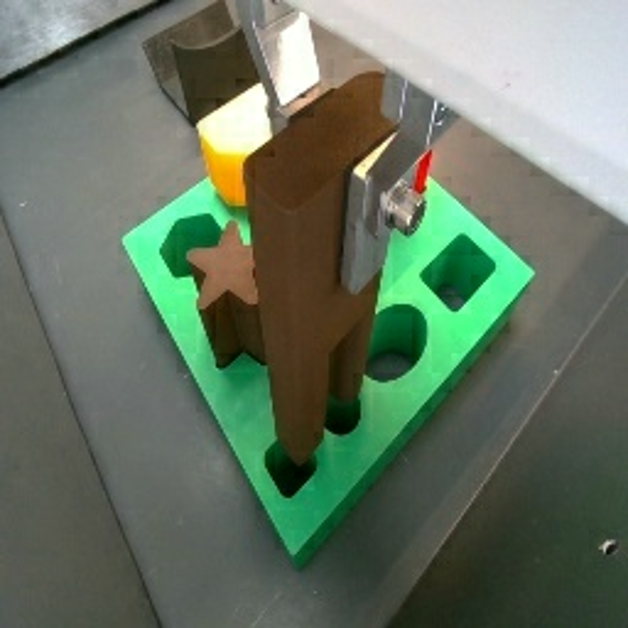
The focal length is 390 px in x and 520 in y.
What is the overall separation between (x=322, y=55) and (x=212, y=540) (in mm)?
454

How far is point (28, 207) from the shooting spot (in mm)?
402

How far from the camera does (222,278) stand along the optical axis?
22.6 cm

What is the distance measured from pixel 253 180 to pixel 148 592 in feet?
0.745

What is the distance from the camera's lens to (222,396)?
0.250 metres

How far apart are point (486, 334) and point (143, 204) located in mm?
338

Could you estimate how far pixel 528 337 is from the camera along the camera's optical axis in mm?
317

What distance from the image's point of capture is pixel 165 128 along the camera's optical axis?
449mm

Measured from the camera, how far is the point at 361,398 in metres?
0.246

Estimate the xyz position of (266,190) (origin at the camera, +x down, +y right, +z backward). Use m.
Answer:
(-0.030, -0.013, -0.121)

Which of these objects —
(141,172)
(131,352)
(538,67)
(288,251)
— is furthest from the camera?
(141,172)

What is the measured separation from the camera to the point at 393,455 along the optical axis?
0.865 ft

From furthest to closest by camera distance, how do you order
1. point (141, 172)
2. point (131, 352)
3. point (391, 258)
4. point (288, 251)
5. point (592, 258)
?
point (141, 172)
point (592, 258)
point (131, 352)
point (391, 258)
point (288, 251)

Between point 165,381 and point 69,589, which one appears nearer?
point 69,589

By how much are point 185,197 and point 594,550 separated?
31.7 centimetres

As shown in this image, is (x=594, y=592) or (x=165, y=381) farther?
(x=165, y=381)

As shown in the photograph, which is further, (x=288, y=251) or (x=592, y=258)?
(x=592, y=258)

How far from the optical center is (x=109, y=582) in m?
0.234

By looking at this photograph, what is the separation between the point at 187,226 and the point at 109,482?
16.1cm

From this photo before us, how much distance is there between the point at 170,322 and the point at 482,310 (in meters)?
0.222

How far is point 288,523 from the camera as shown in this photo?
0.216 metres

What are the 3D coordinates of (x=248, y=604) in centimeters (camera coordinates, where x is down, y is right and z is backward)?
(13.8, -3.7, -24.3)

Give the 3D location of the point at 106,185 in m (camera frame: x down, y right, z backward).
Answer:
(-0.107, -0.216, -0.412)
